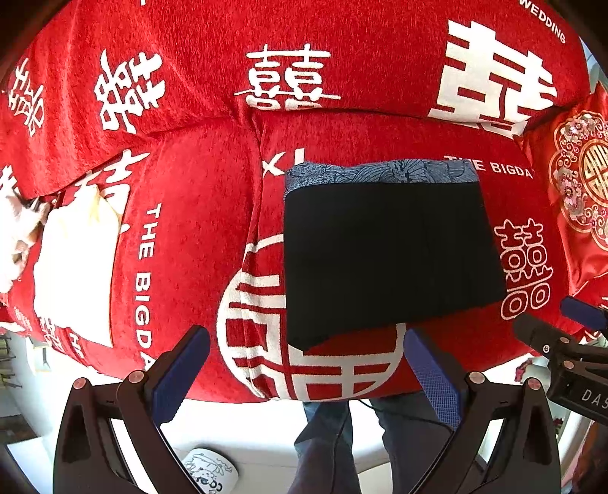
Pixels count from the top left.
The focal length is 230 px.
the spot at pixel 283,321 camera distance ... 30.2cm
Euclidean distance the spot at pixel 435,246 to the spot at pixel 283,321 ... 21.0cm
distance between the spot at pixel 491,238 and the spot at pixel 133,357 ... 57.0cm
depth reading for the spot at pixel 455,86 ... 27.8cm
